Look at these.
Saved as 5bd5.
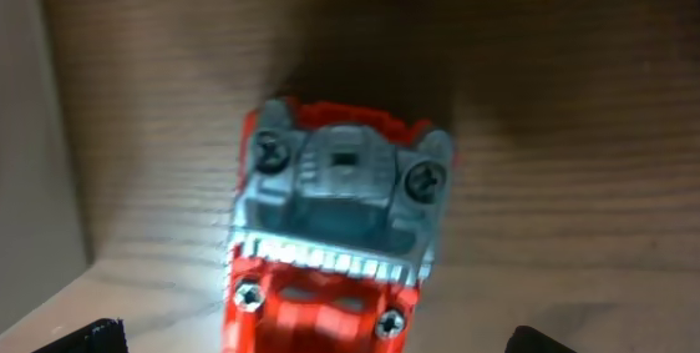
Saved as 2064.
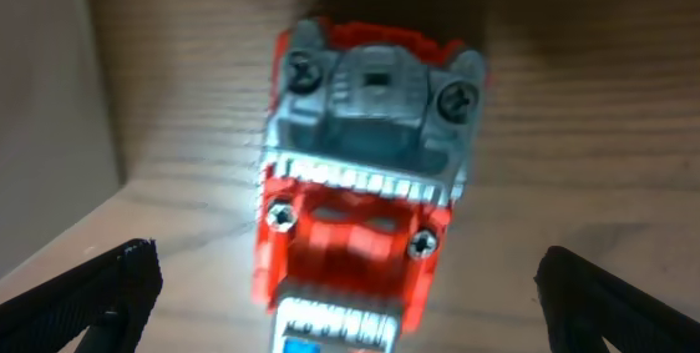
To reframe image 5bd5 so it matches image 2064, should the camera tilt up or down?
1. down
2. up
1
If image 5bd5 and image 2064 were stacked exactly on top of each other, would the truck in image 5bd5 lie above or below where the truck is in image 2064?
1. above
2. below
2
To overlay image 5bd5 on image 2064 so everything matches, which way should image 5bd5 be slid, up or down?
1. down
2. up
2
